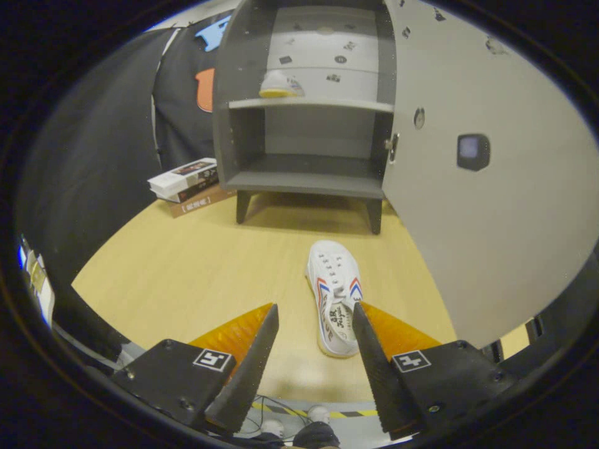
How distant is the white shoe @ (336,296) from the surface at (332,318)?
1.4 in
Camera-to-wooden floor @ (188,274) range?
13.2 in
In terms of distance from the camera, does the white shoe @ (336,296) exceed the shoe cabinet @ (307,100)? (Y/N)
N
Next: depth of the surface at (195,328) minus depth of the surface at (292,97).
-3.8 in
